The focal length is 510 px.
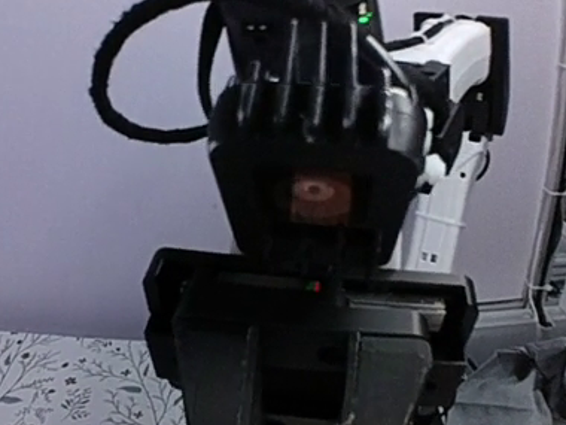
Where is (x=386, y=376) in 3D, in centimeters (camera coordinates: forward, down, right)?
(12.3, 4.2, 2.6)

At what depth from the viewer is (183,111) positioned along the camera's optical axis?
648 millimetres

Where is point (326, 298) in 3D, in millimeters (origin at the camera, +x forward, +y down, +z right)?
(140, 24, 12)

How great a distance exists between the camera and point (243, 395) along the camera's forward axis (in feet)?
0.38

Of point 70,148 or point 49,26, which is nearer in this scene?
point 49,26

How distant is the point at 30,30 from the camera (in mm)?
605

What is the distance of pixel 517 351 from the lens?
555mm

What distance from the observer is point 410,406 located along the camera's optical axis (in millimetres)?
120

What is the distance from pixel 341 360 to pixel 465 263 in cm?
65.1

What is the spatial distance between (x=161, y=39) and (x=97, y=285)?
0.39m

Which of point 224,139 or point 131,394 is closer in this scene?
point 224,139

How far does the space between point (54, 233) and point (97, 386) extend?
246mm

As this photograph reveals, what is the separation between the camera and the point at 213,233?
2.351 feet

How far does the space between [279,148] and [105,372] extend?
2.182ft

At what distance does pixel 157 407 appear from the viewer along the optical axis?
589mm

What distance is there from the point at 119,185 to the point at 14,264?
0.25 metres

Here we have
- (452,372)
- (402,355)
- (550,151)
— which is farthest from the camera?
(550,151)

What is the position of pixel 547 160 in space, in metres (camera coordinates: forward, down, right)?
(0.664, -0.073, 0.382)

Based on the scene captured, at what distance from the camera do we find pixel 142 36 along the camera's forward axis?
0.61 meters

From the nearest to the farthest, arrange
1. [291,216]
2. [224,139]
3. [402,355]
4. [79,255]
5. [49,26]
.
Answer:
1. [224,139]
2. [291,216]
3. [402,355]
4. [49,26]
5. [79,255]

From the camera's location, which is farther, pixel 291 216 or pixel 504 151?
pixel 504 151

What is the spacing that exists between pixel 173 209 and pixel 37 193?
21.2 centimetres

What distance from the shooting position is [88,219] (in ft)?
2.34
